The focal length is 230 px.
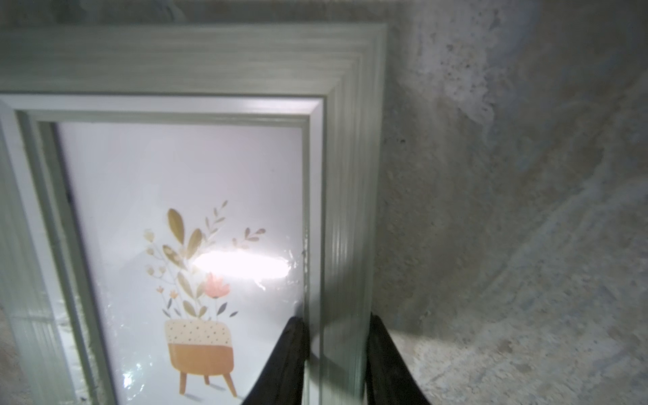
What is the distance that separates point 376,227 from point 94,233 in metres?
0.12

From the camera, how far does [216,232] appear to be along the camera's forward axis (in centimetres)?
9.0

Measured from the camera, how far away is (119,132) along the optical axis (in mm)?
83

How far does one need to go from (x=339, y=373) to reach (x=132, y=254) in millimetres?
96

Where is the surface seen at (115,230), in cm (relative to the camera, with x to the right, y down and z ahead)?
(-8.7, 1.1, 9.3)

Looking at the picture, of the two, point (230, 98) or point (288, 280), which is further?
point (288, 280)

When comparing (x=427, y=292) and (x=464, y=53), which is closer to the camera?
(x=464, y=53)

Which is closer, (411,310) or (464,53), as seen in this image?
(464,53)

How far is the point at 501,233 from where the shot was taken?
88 millimetres

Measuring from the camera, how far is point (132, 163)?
8.6 cm

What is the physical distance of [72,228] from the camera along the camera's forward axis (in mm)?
94

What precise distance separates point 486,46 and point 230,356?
15.3cm

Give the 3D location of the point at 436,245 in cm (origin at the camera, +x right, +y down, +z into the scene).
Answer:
(4.4, 1.6, 9.1)

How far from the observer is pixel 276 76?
6.9cm

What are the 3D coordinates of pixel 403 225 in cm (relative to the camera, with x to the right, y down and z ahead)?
(3.1, 0.9, 9.0)

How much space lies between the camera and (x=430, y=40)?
75 mm

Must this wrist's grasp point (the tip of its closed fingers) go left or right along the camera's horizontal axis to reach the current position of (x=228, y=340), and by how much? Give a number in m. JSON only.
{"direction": "left", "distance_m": 0.045}

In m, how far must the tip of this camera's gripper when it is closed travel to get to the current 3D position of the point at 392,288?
0.03

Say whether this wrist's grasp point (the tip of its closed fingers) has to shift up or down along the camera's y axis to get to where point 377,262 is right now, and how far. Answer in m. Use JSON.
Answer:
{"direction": "up", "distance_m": 0.027}

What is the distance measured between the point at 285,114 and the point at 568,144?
0.10 m

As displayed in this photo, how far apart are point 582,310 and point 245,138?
0.15 m

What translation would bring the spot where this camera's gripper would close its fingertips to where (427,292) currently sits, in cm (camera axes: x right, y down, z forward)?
(4.2, -1.5, 0.1)

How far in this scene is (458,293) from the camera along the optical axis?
0.312ft

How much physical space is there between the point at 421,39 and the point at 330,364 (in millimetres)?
114

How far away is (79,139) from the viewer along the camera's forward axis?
0.09m
